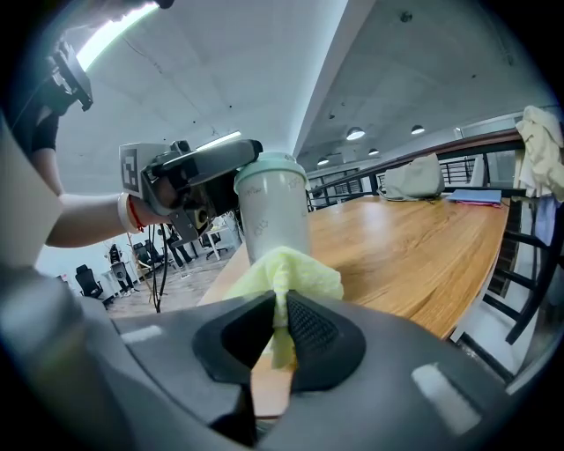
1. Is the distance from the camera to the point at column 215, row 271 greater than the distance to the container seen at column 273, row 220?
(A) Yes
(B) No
A
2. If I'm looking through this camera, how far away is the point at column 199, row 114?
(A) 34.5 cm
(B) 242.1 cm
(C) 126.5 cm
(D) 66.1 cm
B
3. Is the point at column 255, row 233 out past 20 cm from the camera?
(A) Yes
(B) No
B
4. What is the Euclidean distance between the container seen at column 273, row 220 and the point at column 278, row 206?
1.5 cm
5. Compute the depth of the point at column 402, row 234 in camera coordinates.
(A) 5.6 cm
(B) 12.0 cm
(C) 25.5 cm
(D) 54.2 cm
C
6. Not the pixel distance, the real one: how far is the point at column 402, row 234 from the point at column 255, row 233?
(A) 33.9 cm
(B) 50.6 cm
A
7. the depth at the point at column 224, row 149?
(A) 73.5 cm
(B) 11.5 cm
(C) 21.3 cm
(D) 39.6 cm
B
